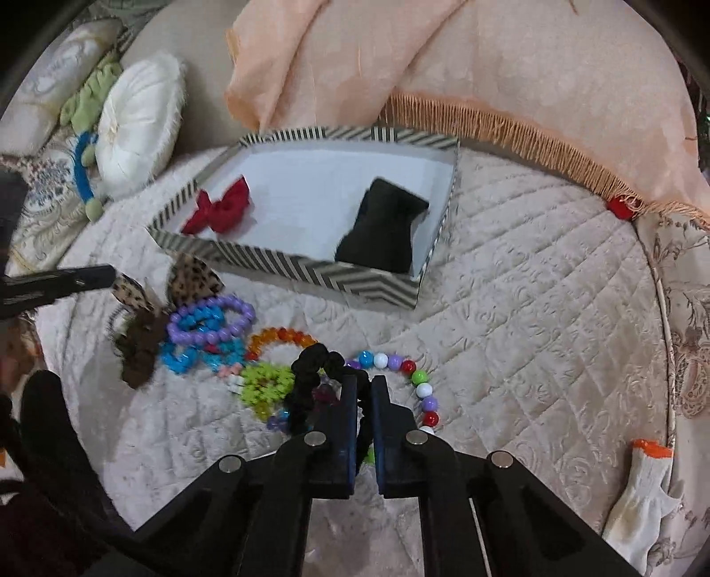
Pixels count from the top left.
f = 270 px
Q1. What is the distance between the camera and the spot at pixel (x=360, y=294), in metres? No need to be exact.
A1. 0.20 m

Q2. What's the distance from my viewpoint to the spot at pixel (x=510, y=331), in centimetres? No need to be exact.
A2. 17 cm

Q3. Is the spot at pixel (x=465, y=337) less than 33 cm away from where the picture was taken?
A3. yes

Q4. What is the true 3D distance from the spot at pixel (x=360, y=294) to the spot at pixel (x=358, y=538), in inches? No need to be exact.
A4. 6 in

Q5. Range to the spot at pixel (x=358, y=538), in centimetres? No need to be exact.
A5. 12 cm

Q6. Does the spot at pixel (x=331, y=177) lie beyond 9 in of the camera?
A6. yes

